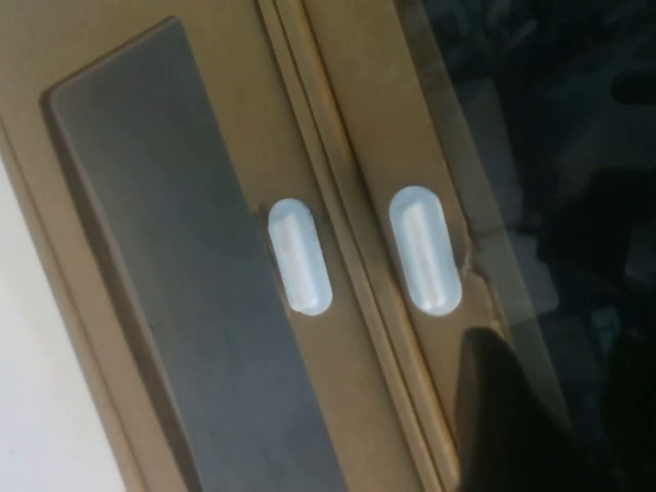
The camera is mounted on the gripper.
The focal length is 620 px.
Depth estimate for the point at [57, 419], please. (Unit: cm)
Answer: 25.7 centimetres from the camera.
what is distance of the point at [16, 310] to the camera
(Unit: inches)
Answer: I'd say 10.0 inches.
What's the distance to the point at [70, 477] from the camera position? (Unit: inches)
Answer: Close to 10.0 inches.
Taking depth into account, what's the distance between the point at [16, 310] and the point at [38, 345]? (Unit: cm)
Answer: Around 1.7 centimetres, point to point.
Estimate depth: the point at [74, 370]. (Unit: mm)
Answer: About 269 millimetres from the camera.
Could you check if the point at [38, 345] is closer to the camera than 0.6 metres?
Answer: Yes.
